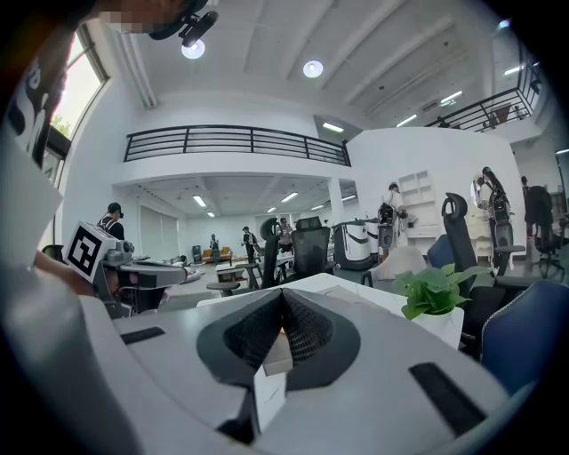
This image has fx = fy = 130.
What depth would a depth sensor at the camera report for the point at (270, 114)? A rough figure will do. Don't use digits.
eleven feet
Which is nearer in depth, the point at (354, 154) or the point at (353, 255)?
the point at (353, 255)
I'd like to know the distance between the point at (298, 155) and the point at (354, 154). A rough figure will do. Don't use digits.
six feet
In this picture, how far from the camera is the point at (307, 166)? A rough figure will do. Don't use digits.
ten feet
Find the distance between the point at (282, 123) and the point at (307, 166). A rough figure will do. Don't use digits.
five feet
